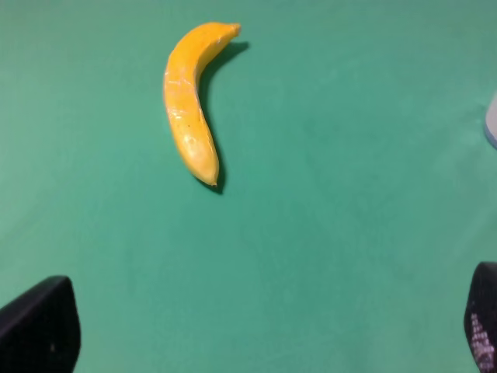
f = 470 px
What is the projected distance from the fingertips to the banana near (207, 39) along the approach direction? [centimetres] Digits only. 35.7
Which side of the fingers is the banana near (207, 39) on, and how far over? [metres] 0.043 to the left
